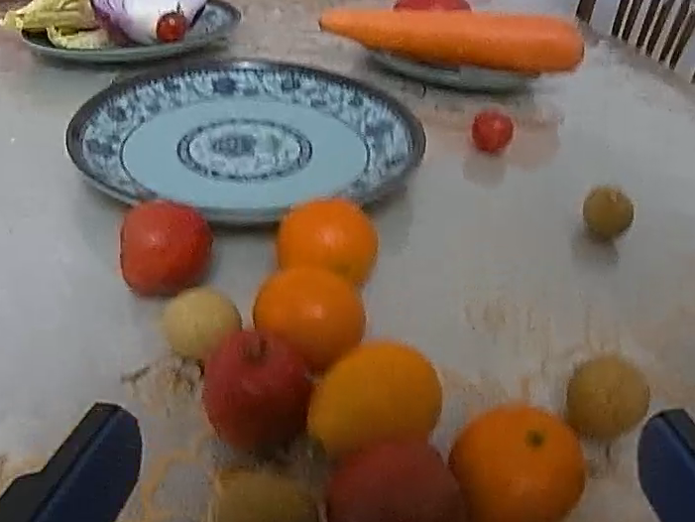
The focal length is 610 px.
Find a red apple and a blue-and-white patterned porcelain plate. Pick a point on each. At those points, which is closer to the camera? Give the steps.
Red apple: at (254, 376), depth ≈ 14.8 cm
Blue-and-white patterned porcelain plate: at (441, 76), depth ≈ 40.5 cm
Compare the depths: 14.8 < 40.5
Answer: red apple
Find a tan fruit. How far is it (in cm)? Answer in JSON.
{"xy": [607, 394], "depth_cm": 16.5}
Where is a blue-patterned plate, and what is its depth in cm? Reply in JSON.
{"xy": [232, 139], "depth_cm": 30.1}
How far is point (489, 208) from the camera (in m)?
0.289
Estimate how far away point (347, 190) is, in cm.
26.8
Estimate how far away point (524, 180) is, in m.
0.319
